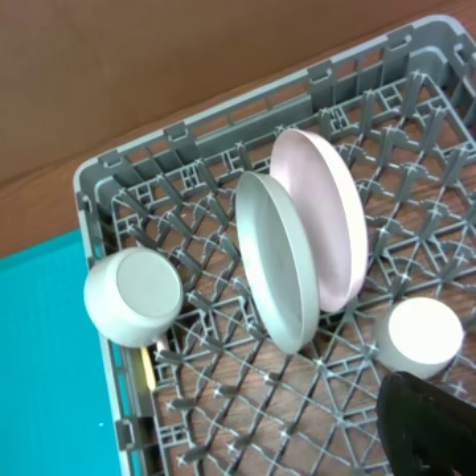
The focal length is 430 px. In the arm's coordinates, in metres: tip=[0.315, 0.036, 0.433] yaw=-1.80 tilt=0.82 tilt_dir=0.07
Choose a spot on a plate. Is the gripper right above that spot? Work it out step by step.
Plate: pixel (278, 259)
Spot straight below the gripper: (295, 392)
Offset right in the image ≈ -0.001 m
Offset up in the image ≈ 0.131 m
Image right, in the arm's axes = (cos(yaw), sin(yaw)) = (cos(-1.80), sin(-1.80)) = (-0.227, -0.974)
Image up, in the arm's axes = (-sin(yaw), cos(yaw)) = (0.974, -0.227)
Move = offset right × image right + offset up × image up = -0.001 × (-0.227, -0.974) + 0.131 × (0.974, -0.227) = (0.128, -0.029) m
Goal = tip + move = (0.315, 0.036) + (0.128, -0.029) = (0.443, 0.007) m
Distance to move = √(0.128² + (-0.029)²) = 0.131 m
Lined up (within 0.02 m)? 0.131 ≥ 0.02, so no
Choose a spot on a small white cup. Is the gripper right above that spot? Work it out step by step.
Small white cup: pixel (134, 283)
Spot straight below the gripper: (295, 392)
Offset right in the image ≈ -0.158 m
Offset up in the image ≈ 0.114 m
Image right, in the arm's axes = (cos(yaw), sin(yaw)) = (cos(-1.80), sin(-1.80)) = (-0.227, -0.974)
Image up, in the arm's axes = (-sin(yaw), cos(yaw)) = (0.974, -0.227)
Move = offset right × image right + offset up × image up = -0.158 × (-0.227, -0.974) + 0.114 × (0.974, -0.227) = (0.147, 0.128) m
Goal = tip + move = (0.315, 0.036) + (0.147, 0.128) = (0.462, 0.164) m
Distance to move = √(0.147² + 0.128²) = 0.195 m
Lined up (within 0.02 m)? 0.195 ≥ 0.02, so no
